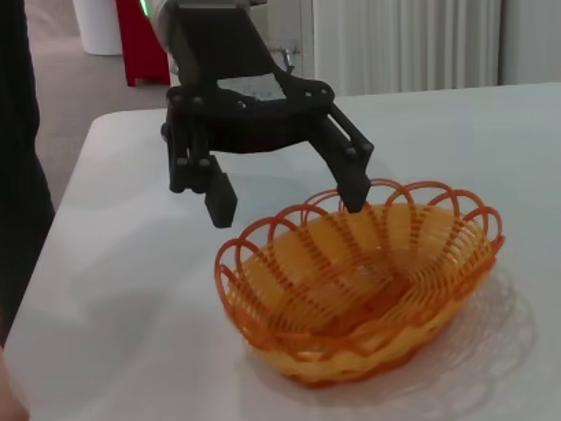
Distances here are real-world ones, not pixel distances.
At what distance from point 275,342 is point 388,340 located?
0.173 ft

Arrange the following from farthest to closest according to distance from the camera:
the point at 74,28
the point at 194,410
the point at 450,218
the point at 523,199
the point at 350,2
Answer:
the point at 74,28, the point at 350,2, the point at 523,199, the point at 450,218, the point at 194,410

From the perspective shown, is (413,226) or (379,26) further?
(379,26)

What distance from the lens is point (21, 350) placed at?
45.9cm

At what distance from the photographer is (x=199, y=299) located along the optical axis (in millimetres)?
490

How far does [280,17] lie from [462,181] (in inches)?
71.99

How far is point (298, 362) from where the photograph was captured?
1.283ft

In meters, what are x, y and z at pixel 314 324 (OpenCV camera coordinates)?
(0.019, 0.062, 0.453)

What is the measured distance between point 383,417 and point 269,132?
15.0 cm

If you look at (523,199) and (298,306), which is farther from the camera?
(523,199)

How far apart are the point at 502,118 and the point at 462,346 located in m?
0.358

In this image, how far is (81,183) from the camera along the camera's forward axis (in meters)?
0.658

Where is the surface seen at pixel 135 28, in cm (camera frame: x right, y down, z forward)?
(-55.0, -69.5, 320.2)

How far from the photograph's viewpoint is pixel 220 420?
39.3 cm

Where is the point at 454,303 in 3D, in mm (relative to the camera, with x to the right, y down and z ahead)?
(86, 46, 405)

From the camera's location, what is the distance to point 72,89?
3264 mm

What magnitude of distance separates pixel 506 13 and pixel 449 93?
4.199 ft

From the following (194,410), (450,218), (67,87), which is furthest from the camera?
(67,87)

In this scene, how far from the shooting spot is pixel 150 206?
2.004ft

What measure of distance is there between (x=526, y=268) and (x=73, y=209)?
12.65 inches

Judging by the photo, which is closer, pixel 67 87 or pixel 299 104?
pixel 299 104

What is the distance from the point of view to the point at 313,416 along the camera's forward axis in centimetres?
39.1

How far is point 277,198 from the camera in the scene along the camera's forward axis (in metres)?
0.609
